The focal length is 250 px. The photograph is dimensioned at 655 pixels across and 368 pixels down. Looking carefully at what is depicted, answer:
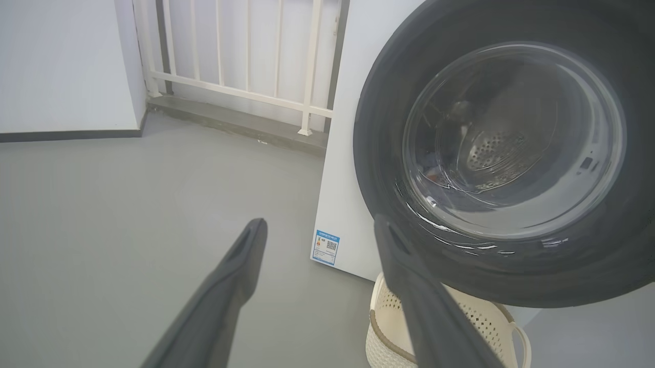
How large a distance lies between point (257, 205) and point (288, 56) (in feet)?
2.406

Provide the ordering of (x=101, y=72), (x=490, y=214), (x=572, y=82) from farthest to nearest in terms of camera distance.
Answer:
(x=101, y=72) → (x=490, y=214) → (x=572, y=82)

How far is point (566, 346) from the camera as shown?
1.891 feet

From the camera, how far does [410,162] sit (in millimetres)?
521

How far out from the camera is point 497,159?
0.476m

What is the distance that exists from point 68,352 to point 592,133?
1.004 meters

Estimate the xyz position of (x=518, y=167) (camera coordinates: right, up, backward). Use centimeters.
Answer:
(36.4, 2.1, -46.8)

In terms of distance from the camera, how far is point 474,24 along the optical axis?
367 millimetres

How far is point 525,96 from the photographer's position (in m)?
0.411

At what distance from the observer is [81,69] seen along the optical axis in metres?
1.029

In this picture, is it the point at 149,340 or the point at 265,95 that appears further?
the point at 265,95

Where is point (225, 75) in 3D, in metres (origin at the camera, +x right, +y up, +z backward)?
(-0.549, 0.553, -1.323)

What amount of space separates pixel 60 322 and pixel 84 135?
1062 mm

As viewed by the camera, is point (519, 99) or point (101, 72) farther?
point (101, 72)

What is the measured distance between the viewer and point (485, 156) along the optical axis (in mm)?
479

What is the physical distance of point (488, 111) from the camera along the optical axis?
1.452 feet

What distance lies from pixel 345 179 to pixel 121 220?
2.303 feet

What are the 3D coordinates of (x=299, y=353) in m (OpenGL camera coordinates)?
(-0.057, -0.349, -0.488)

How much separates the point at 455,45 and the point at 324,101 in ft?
2.921

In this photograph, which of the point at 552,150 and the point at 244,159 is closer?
the point at 552,150

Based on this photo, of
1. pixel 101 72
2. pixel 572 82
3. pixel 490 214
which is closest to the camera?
pixel 572 82

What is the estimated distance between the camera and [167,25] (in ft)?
4.148

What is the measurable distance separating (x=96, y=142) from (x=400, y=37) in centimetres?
143.3
